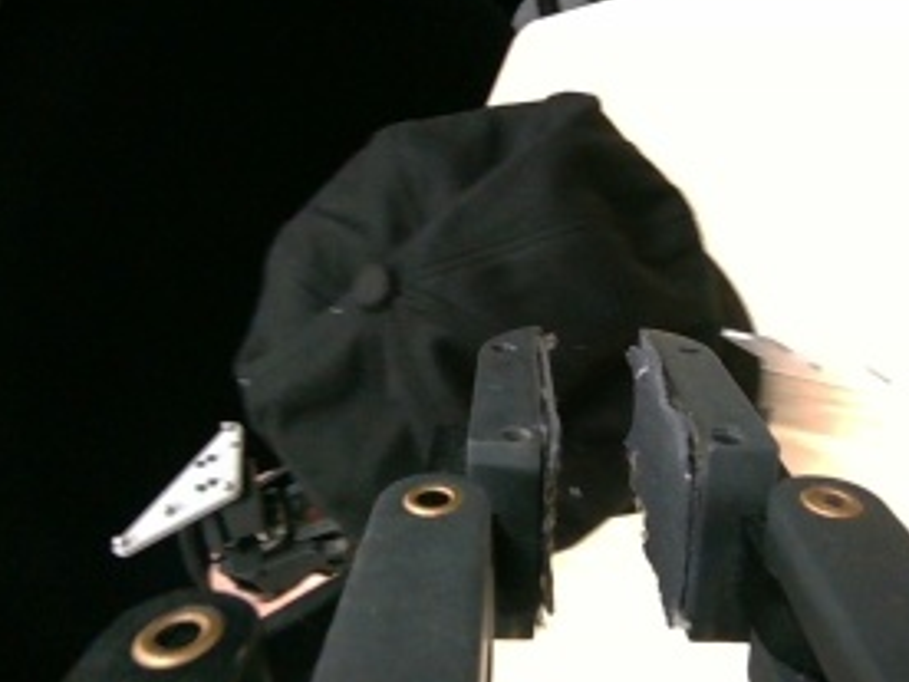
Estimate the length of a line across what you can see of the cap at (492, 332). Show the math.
Real size ≈ 20.9 cm
Opposite edges: (308, 489), (667, 183)
Size in the image = √((667 - 308)² + (489 - 183)²) = 472 px
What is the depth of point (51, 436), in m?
1.123
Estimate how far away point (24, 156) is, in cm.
102.8
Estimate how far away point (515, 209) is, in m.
0.290
